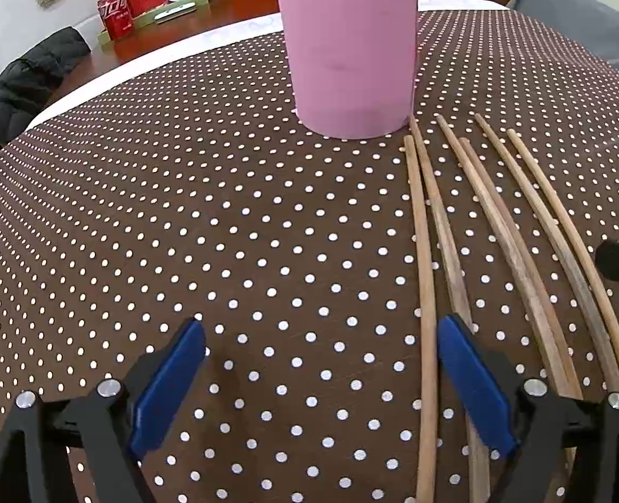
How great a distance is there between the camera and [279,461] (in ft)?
0.319

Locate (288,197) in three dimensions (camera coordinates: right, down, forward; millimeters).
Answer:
(-10, -27, 165)

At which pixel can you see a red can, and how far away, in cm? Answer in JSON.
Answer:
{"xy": [115, 14], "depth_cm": 47.6}

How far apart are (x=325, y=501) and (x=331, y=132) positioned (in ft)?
0.612

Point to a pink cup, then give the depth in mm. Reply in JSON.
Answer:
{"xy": [350, 45], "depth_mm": 140}

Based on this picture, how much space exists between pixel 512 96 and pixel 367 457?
26.5 cm

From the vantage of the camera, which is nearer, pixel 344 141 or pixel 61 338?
pixel 61 338

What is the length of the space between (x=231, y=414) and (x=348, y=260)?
0.080 metres

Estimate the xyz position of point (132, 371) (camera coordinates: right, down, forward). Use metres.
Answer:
(-0.050, 0.034, 0.078)

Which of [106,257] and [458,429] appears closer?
[458,429]

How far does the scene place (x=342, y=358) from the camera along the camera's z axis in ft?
0.385

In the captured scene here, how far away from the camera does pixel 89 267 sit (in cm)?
15.5

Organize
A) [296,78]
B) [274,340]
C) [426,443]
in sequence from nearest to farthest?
1. [426,443]
2. [274,340]
3. [296,78]

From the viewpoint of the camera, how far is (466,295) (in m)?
0.123

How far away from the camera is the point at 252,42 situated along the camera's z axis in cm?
31.2

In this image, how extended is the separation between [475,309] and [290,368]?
0.252ft

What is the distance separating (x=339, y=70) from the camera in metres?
0.153

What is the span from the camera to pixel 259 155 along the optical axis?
188 mm

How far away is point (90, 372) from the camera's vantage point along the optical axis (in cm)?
12.1

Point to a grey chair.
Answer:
(610,40)
